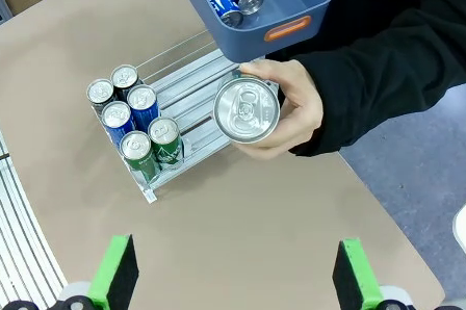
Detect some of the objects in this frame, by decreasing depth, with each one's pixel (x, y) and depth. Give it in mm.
- metal can rack: [185, 78]; 817 mm
- blue soda can: [141, 99]; 636 mm
- blue soda can: [115, 117]; 620 mm
- green soda can: [164, 135]; 610 mm
- green soda can: [135, 148]; 598 mm

